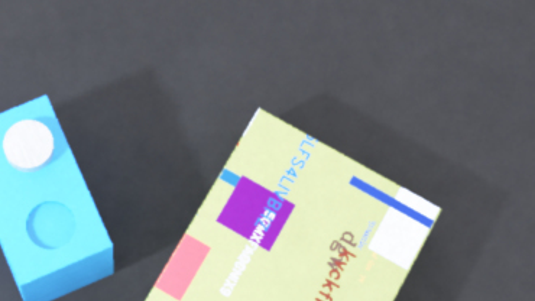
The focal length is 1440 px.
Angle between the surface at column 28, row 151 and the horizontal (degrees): 0
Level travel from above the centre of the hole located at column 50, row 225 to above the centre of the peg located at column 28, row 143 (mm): 44
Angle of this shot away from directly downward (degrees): 18
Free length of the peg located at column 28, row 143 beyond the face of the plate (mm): 10
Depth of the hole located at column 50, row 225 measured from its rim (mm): 5
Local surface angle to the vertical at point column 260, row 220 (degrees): 90
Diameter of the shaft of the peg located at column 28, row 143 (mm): 27
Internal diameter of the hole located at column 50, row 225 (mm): 27
